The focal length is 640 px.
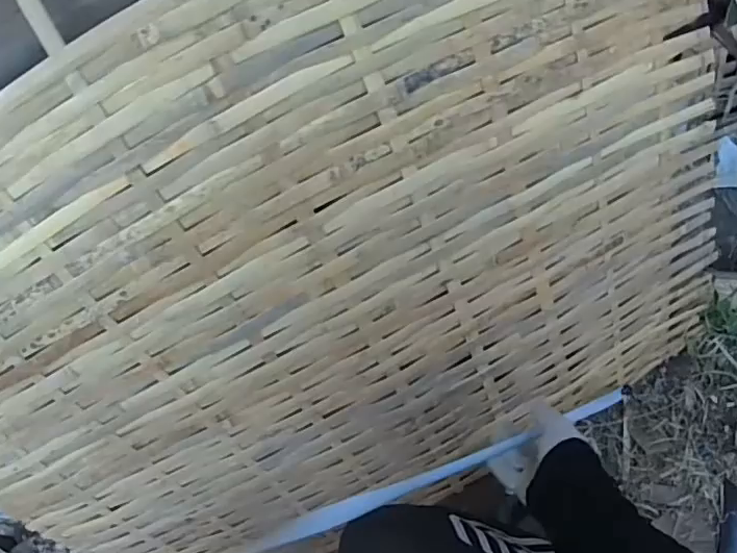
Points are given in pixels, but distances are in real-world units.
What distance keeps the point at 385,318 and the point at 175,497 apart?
353 millimetres

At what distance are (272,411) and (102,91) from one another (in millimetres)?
401

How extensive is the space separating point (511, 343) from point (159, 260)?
17.34 inches

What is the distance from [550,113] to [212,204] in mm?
332

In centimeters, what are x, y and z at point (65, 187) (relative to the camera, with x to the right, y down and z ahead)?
(-24.2, -7.3, 46.9)

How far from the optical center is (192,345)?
609 mm

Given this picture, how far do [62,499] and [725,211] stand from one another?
3.704 ft

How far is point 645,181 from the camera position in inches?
27.64

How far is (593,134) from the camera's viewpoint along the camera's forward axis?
2.080 feet

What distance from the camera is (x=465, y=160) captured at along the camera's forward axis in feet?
1.96

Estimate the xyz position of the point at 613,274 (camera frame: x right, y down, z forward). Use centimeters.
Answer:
(31.2, -0.4, 77.7)

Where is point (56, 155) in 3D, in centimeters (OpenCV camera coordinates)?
(-24.4, -9.6, 45.2)

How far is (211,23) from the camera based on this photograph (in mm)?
440

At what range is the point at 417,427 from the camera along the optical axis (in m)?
0.81

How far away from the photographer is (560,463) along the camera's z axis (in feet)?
1.96

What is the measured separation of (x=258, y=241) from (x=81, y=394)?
244 millimetres

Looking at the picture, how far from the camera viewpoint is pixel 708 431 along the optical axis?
2.985ft

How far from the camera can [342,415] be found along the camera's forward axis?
74.3 cm
